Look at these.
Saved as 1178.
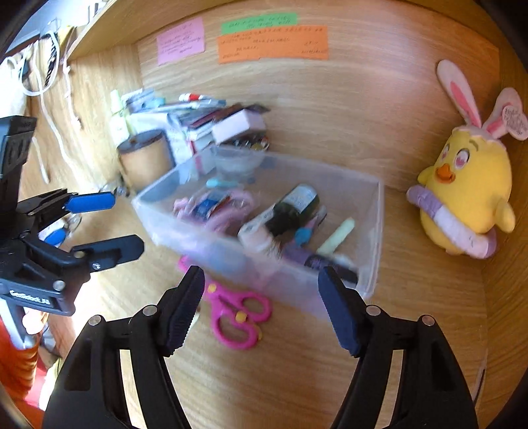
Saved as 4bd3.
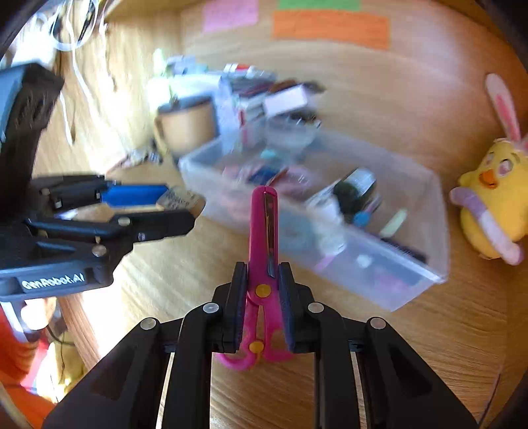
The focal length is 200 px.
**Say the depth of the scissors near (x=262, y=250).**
11.8 centimeters

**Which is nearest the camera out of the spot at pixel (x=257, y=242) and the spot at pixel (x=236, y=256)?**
the spot at pixel (x=257, y=242)

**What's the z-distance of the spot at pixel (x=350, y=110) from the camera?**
30.5 centimeters

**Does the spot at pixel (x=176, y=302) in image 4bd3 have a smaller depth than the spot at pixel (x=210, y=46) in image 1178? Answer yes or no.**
yes

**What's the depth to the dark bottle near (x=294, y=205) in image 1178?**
24.1 centimeters

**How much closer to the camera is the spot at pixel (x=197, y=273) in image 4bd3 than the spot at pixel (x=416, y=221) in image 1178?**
7.1 centimeters

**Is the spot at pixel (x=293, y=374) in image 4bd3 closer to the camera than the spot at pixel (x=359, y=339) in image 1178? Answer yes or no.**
no

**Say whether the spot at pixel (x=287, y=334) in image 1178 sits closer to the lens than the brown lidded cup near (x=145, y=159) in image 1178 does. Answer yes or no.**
yes

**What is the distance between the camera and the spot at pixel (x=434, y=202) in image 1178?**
17.9 centimeters

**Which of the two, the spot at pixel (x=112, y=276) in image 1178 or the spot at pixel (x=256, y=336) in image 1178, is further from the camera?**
the spot at pixel (x=112, y=276) in image 1178

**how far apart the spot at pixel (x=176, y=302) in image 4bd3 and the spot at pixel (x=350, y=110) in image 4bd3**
39.0 centimeters

